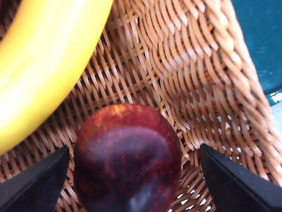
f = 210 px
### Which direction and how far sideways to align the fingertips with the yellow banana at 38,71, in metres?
left: 0.047 metres

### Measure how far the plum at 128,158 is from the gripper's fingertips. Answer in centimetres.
3.1 centimetres

